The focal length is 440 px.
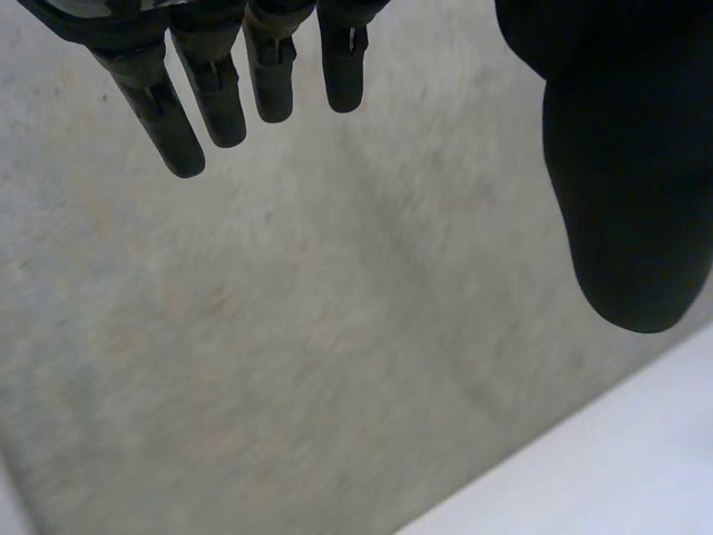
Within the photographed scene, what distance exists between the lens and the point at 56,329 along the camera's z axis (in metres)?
0.573

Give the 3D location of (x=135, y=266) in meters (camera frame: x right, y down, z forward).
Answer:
(-0.306, -0.006, 0.599)

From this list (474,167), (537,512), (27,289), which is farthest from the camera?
(474,167)

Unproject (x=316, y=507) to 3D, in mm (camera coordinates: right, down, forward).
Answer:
(-56, 326, 600)

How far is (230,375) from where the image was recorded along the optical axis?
602 mm

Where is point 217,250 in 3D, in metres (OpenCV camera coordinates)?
(-0.198, -0.030, 0.619)

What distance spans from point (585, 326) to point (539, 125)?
341 mm

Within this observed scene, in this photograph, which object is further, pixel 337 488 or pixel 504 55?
pixel 504 55

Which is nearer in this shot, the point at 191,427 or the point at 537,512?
the point at 537,512

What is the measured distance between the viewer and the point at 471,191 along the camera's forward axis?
697mm

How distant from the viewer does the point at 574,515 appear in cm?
45.7

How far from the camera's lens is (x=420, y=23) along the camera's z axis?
718mm

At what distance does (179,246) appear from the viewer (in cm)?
61.2

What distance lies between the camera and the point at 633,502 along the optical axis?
431 mm

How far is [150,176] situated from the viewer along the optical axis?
61.6cm

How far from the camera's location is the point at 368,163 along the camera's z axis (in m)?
0.673

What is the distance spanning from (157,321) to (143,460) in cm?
18.3

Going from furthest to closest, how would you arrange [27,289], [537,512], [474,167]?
[474,167]
[27,289]
[537,512]

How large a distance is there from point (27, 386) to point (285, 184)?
17.03 inches

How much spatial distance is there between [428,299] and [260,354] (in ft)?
0.852

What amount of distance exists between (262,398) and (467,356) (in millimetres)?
307

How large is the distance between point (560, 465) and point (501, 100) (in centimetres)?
56.0

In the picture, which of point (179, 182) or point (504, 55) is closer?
point (179, 182)
